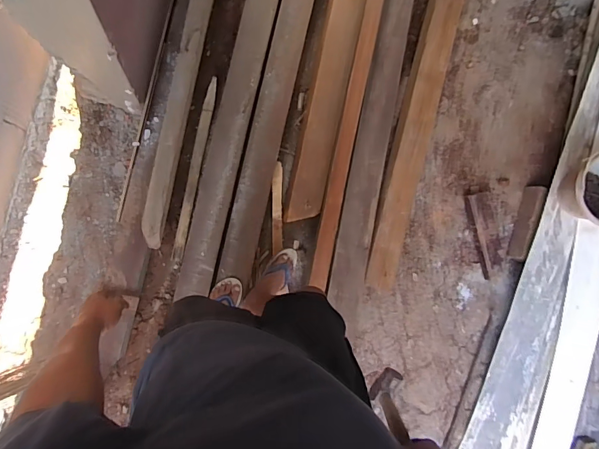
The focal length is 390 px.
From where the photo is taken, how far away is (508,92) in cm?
196.0

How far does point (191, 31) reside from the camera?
1.237 meters

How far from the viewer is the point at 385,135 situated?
5.267ft

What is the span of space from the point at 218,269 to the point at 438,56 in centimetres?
125.9

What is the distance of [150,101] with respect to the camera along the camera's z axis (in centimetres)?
134.8

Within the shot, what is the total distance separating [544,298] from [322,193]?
1143 mm

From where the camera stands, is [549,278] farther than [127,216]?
Yes

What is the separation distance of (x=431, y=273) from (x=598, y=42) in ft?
4.194

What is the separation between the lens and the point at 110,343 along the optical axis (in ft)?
4.153

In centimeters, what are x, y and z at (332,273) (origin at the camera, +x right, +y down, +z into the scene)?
(12.0, 18.6, 151.4)

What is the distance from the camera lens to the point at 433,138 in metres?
1.774

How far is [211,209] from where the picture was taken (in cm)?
139.7

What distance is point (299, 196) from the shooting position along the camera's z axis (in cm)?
151.0

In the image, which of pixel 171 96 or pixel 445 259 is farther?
pixel 445 259

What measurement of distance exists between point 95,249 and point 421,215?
1.386 meters

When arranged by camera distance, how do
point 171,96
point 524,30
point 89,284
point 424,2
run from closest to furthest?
point 171,96, point 89,284, point 424,2, point 524,30

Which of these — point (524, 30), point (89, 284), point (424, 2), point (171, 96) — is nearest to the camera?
point (171, 96)

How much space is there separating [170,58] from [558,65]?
1870mm

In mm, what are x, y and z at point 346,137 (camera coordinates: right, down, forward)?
(169, -323, 1487)

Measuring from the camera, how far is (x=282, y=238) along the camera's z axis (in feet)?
5.037

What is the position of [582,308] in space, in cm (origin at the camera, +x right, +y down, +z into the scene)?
(122.7, 36.8, 188.0)

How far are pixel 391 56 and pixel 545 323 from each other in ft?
4.464
